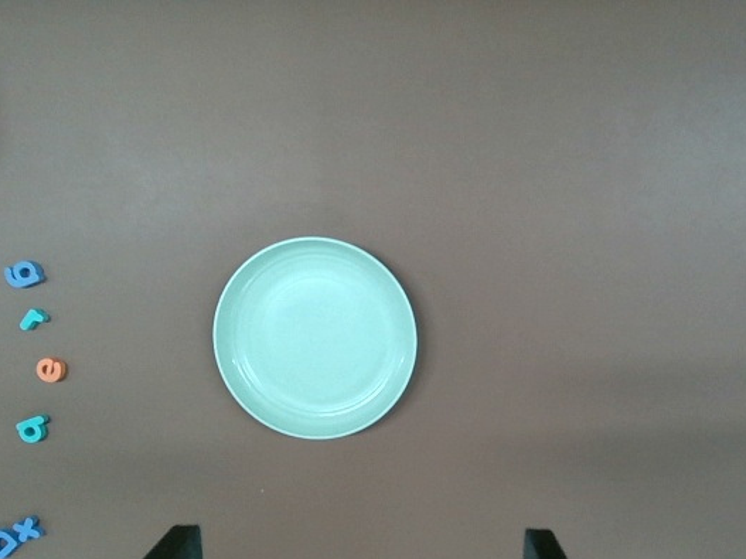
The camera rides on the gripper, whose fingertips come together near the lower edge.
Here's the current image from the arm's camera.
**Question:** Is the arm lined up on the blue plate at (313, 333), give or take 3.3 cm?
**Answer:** no

